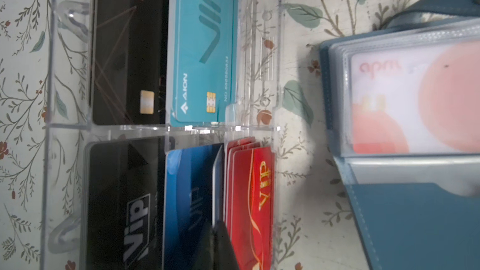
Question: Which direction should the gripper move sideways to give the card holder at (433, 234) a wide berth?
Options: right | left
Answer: left

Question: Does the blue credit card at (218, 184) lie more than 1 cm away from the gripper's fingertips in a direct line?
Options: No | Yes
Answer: Yes

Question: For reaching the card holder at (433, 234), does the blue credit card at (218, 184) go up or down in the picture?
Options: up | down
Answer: down

